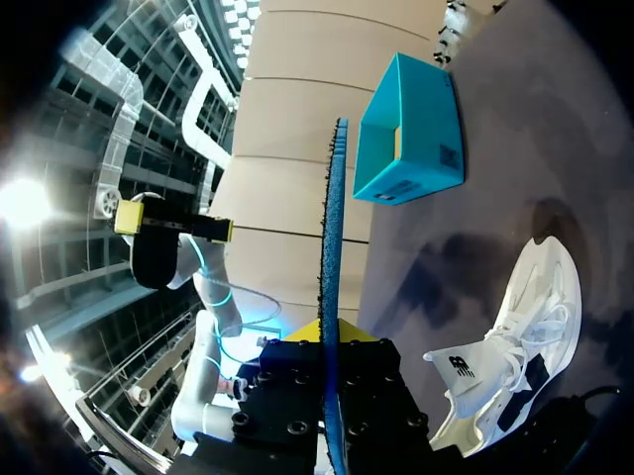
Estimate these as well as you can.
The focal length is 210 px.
farther from viewpoint the teal shoebox at (411,134) vs point (375,125) - point (375,125)
camera proximity point (236,100) vs point (319,124) - point (319,124)
point (321,150) depth value - 175.6 cm
